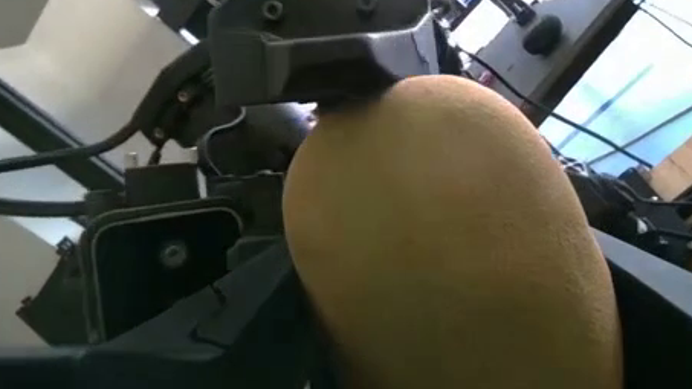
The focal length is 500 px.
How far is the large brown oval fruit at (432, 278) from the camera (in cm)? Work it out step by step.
Real span ≈ 4.5 cm
Endpoints: (319, 320), (586, 222)
Apparent span = √((586 − 319)² + (320 − 222)²) = 284 px
Depth = focal length × real span / apparent span = 500 × 4.5 / 284 = 7.9 cm
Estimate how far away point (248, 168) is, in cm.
21.4
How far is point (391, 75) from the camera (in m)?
0.088
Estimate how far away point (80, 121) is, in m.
3.232
